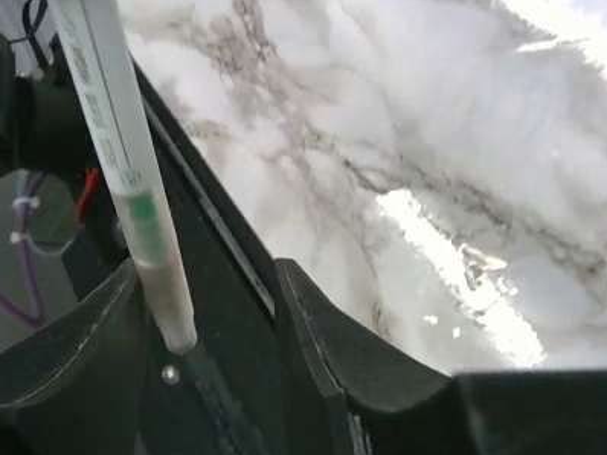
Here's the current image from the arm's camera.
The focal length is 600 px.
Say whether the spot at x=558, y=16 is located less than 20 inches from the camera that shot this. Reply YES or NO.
YES
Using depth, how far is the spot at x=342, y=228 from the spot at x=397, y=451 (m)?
roughly 0.261 meters
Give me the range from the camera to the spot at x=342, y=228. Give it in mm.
It's about 309 millimeters away.
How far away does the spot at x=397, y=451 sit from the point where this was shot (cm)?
Its depth is about 4.9 centimeters.
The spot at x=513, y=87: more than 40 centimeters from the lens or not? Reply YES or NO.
NO
